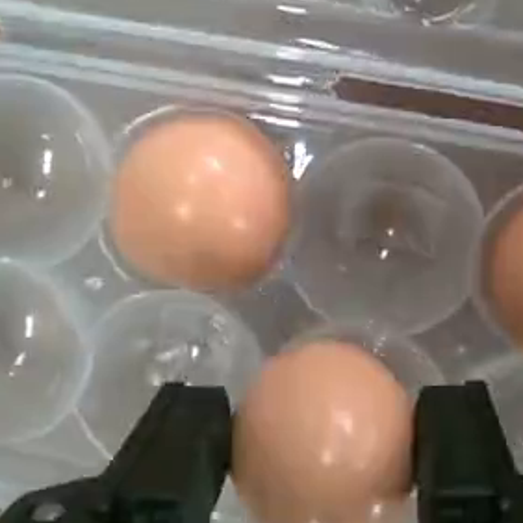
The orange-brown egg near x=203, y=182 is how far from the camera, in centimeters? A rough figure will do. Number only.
16

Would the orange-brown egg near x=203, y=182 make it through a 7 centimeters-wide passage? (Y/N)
Y

